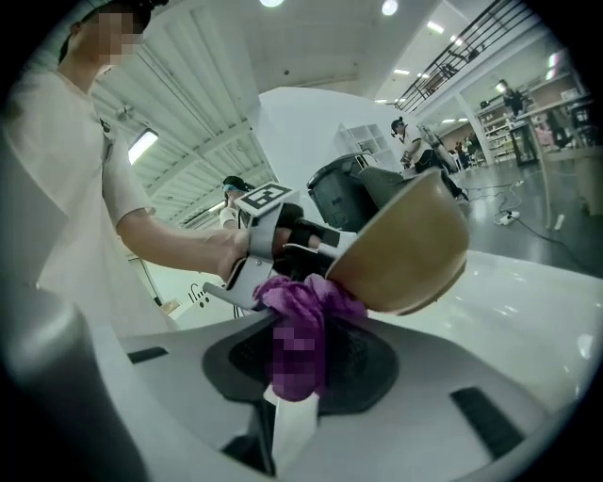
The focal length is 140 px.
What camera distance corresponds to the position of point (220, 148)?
2075 mm

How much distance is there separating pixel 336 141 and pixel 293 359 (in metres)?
2.727

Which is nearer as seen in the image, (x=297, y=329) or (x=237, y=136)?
(x=297, y=329)

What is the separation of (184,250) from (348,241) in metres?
0.214

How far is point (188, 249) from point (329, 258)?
0.615 feet

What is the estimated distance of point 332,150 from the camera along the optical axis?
199.2 centimetres

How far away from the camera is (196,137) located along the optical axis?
5.373 ft

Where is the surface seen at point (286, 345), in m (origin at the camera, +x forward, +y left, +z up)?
(0.085, 0.011, -0.076)

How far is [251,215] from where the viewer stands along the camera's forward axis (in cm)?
14.7

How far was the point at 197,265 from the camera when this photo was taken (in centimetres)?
16.9

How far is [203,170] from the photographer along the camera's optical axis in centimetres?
237.9

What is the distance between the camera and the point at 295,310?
0.305 ft

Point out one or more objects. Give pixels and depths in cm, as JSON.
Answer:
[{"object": "cloth", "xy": [300, 321], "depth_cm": 9.1}]

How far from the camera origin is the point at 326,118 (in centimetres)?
198.0

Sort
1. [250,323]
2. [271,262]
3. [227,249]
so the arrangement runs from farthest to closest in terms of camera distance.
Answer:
[227,249], [271,262], [250,323]

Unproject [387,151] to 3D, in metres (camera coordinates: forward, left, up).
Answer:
(2.091, -1.534, 1.568)

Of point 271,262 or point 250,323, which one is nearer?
point 250,323

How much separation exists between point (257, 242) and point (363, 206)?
1.111 metres
